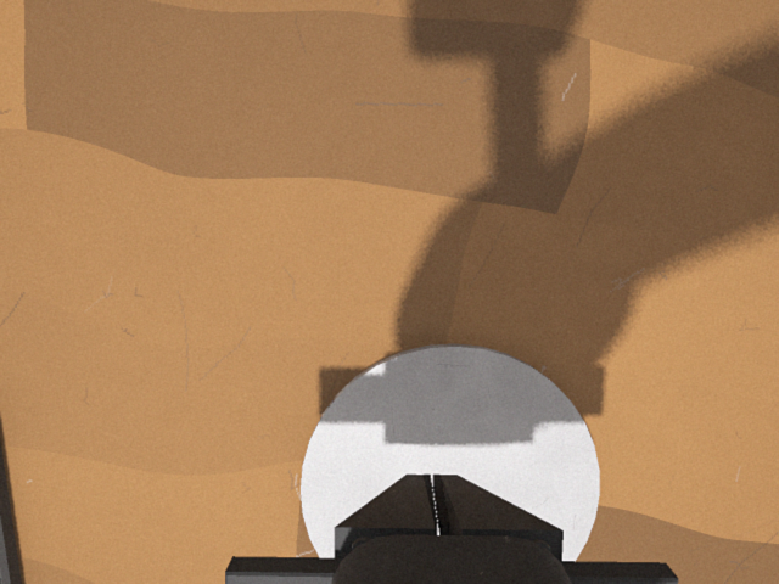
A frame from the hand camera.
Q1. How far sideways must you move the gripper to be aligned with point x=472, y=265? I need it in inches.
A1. right by 0.6in

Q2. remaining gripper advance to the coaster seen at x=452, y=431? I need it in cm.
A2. about 2.0cm

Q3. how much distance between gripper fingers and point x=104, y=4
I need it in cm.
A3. about 17.5cm

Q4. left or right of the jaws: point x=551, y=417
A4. right

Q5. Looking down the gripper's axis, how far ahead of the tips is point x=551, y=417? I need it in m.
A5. about 0.021m

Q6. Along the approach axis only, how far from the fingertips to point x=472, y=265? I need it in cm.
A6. about 2.3cm

